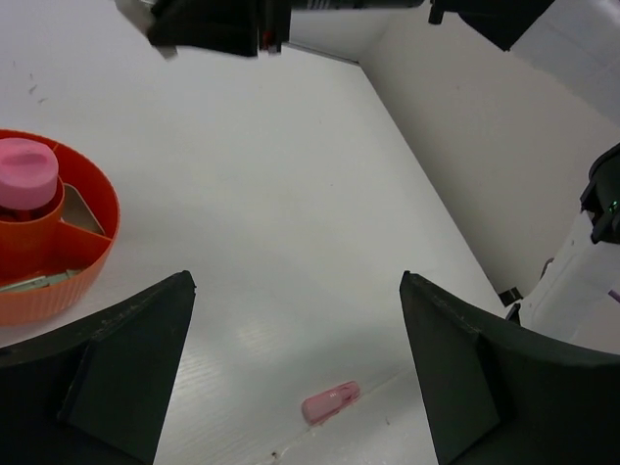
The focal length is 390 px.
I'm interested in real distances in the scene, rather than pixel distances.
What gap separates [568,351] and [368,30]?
3.720ft

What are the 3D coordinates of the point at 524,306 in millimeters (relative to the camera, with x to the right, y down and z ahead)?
(293, 102, 517)

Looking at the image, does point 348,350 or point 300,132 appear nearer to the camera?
point 348,350

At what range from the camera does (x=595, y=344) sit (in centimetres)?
76.9

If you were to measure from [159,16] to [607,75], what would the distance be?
32.9 cm

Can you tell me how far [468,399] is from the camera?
0.087 m

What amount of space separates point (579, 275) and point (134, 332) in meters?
0.460

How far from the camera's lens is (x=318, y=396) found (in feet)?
1.461

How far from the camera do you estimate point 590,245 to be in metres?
0.389

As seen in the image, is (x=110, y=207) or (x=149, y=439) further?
(x=110, y=207)

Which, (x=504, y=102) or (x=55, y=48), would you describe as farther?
(x=504, y=102)

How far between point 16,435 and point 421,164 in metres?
1.044

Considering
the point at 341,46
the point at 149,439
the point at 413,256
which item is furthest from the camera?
the point at 341,46

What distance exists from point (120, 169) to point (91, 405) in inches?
17.11

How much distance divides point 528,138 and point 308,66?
503 mm

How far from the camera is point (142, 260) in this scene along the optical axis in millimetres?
419

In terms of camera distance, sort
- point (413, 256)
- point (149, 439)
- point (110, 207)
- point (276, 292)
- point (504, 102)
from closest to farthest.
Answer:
1. point (149, 439)
2. point (110, 207)
3. point (276, 292)
4. point (413, 256)
5. point (504, 102)

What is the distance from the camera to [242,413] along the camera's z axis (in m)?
0.395

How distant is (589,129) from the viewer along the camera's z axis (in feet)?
2.424

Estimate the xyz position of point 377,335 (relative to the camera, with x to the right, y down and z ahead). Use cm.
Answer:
(9.7, 14.8, 54.9)

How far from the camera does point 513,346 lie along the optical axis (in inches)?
2.95

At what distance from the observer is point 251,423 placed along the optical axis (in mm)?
395

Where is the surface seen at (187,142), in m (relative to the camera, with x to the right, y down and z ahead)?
(-0.171, -0.126, 0.537)
